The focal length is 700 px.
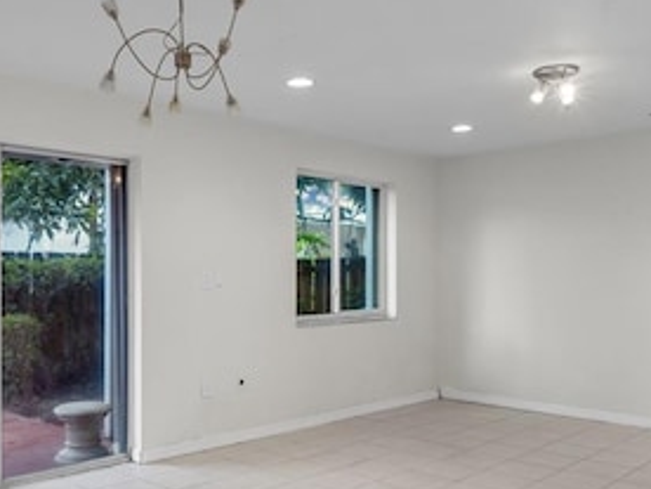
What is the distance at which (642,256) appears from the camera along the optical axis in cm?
581

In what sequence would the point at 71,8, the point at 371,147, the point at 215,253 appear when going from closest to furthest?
the point at 71,8 → the point at 215,253 → the point at 371,147

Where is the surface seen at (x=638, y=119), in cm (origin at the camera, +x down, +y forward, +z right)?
(-92, 538, 230)

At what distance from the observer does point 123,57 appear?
3.66 meters

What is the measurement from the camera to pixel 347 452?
486 cm

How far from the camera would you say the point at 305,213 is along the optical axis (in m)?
5.97

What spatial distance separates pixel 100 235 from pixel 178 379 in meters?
1.12

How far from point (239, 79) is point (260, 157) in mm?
1285

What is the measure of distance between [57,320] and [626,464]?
3821mm

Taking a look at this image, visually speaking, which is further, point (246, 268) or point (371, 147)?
point (371, 147)

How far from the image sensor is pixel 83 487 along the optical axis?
398cm

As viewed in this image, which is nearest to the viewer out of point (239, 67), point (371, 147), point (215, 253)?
point (239, 67)

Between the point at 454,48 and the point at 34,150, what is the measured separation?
8.26 ft

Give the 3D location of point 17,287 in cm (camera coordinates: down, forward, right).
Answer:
(26, 408, -187)

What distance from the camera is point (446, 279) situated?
7011mm

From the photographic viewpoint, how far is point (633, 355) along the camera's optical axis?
582cm

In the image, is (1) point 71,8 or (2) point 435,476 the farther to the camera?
(2) point 435,476

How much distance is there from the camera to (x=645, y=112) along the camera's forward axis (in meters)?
5.15

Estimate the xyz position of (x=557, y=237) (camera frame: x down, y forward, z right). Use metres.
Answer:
(-0.05, 6.28, 2.02)

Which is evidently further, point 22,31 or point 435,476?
point 435,476

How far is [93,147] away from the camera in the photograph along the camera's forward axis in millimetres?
4337

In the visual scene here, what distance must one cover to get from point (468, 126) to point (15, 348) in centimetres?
367

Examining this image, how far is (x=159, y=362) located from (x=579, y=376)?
3.63 m
